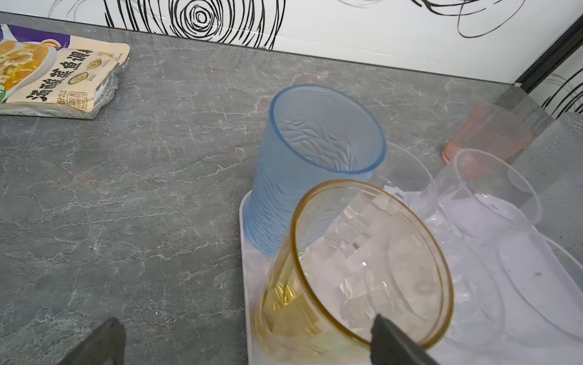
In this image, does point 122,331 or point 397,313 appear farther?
point 397,313

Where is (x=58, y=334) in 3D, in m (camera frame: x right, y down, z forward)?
(-0.175, 0.107, 0.193)

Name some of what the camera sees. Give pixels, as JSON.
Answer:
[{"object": "blue glass", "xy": [315, 156]}, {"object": "amber glass", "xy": [359, 262]}]

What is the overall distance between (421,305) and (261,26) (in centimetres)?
51.1

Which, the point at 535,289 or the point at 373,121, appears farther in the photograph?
the point at 535,289

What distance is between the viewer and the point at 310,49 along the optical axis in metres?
0.578

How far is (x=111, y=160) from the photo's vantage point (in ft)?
0.934

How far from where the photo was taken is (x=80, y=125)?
295 millimetres

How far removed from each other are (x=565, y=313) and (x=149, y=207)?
45.9 cm

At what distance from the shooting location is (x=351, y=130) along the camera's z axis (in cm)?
22.9

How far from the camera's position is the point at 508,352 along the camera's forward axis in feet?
1.028

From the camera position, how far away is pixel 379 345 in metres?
0.097

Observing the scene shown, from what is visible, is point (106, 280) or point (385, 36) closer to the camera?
point (106, 280)

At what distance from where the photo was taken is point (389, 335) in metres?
0.091

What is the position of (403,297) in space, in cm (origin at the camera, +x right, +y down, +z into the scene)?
(5.9, 5.8, 16.9)

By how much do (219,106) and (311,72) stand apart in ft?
0.657

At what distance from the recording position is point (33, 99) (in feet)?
0.868

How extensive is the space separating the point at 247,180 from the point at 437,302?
0.224 meters
